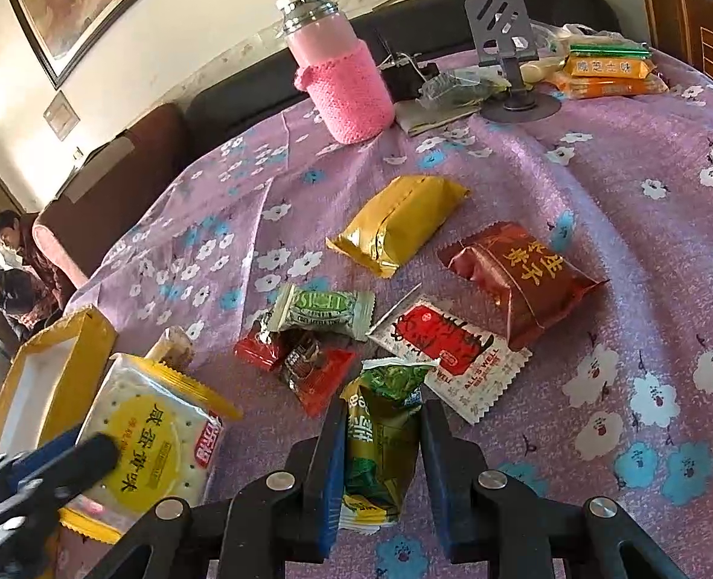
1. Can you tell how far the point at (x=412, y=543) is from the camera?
approximately 11.4 cm
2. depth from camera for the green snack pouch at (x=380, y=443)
approximately 10.3 cm
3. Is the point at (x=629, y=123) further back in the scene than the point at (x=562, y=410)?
yes
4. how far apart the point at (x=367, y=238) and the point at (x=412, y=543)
approximately 16.3 cm
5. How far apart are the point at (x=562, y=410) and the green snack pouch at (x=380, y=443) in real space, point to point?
approximately 7.6 cm
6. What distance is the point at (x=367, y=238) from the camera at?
approximately 21.9 cm
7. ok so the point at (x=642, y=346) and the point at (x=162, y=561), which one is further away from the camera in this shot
the point at (x=642, y=346)
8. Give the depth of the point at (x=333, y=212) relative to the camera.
approximately 28.9 cm
